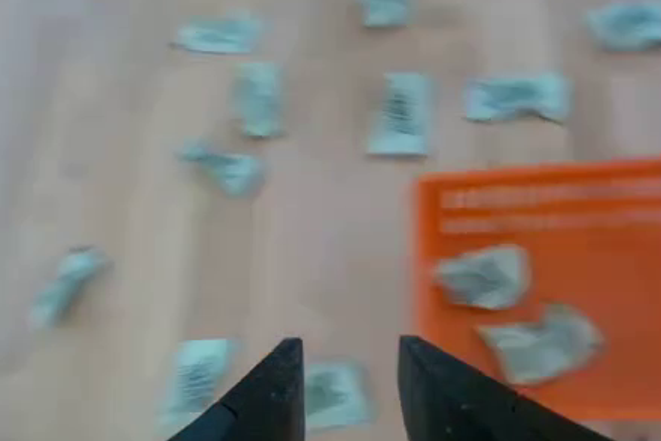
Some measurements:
(1) How far forward is the tray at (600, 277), measured from the fingertips along where the gripper points?
Options: 5.5 inches | 3.9 inches
Solution: 5.5 inches
(2) From the wrist camera view, how far is the sachet from the fingertips?
Options: 6.3 inches | 4.4 inches | 8.9 inches
Solution: 6.3 inches
(3) Left or right: which way must the jaws travel to line up with the tray?
Options: right | left
Solution: right
